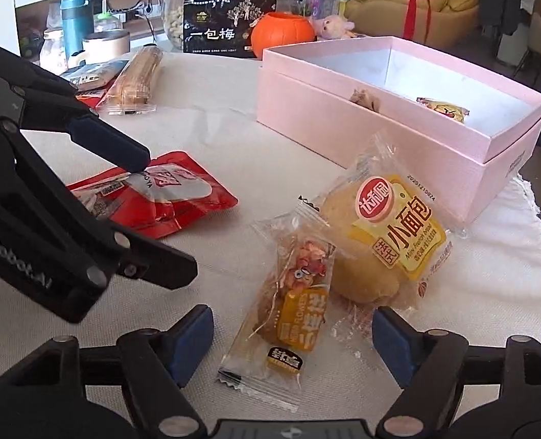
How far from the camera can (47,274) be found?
0.336 ft

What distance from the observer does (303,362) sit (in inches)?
5.72

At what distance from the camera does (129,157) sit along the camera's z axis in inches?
8.13

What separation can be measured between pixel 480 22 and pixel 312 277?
2.059 m

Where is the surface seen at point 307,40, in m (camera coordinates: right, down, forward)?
(0.080, -0.406, 0.796)

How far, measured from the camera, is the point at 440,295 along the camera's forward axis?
179 millimetres

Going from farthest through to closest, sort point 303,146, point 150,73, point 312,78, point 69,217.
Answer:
point 150,73, point 303,146, point 312,78, point 69,217

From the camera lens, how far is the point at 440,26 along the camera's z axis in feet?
5.396

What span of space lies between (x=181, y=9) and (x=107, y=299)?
951 millimetres

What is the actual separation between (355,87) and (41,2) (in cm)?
200.3

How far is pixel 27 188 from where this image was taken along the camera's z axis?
0.104 metres

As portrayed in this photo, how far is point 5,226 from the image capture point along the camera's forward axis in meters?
0.093

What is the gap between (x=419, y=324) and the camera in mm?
164

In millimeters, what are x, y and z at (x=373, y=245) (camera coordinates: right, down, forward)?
(44, 11, 159)

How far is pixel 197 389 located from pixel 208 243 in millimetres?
86

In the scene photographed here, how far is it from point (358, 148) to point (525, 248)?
0.133 meters

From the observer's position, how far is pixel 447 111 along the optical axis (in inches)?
12.10

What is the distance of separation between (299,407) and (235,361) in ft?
0.102

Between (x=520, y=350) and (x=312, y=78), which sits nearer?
(x=520, y=350)

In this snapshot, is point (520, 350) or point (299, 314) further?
point (299, 314)

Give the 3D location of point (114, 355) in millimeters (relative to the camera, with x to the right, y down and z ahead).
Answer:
(-40, 34, 86)

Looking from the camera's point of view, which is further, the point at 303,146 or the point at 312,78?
the point at 303,146

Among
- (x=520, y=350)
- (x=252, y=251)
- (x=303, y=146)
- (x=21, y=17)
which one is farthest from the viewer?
(x=21, y=17)
